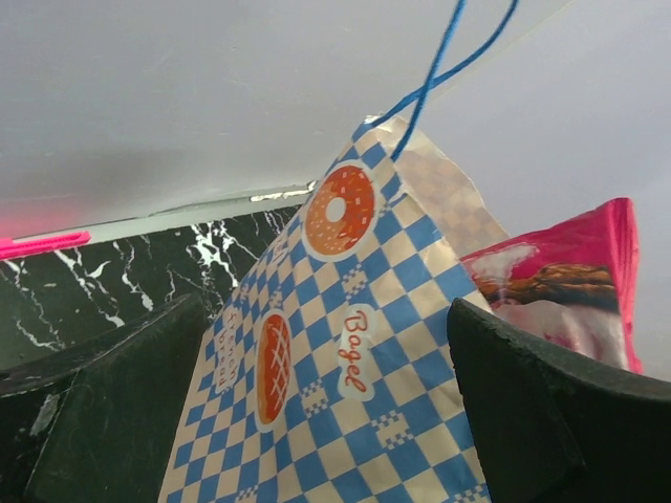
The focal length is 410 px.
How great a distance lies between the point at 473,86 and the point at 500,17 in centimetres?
10.6

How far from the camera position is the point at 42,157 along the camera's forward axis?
25.3 centimetres

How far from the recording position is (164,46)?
0.768 feet

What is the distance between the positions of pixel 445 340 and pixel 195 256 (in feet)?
1.08

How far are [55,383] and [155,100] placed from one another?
0.801ft

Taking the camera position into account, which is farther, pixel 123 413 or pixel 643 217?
pixel 643 217

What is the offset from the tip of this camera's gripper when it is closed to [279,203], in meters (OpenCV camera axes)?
(-0.065, -0.089, 0.421)

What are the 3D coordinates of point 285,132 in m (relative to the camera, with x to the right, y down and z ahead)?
(-0.044, -0.128, 0.432)

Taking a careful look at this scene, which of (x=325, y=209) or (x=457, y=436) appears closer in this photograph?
(x=457, y=436)

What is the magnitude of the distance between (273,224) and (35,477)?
475 millimetres

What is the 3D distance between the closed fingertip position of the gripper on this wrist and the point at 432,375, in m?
0.04

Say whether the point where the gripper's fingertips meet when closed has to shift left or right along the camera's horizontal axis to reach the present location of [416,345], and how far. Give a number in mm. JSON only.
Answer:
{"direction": "right", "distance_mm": 32}

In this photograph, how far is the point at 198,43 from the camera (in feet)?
0.81

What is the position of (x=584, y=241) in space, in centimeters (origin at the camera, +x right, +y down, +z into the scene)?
(11.9, -0.6, 18.9)

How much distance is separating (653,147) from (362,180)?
1.586 feet

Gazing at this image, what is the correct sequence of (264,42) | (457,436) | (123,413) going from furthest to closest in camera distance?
(264,42), (457,436), (123,413)

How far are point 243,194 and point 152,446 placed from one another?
431mm

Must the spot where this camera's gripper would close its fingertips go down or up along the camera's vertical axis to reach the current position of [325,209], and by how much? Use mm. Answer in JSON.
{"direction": "up", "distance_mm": 40}

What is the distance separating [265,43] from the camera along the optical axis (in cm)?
28.4

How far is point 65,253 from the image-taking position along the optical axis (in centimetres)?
31.7

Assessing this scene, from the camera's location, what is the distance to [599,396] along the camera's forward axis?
0.211ft

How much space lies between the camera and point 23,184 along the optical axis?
10.38 inches

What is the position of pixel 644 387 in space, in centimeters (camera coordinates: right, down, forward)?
(5.4, 2.3, 6.9)

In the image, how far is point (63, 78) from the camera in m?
0.21

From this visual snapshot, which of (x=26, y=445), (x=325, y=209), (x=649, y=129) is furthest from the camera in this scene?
(x=649, y=129)

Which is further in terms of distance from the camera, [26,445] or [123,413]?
[123,413]

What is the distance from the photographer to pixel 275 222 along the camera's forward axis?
54.2cm
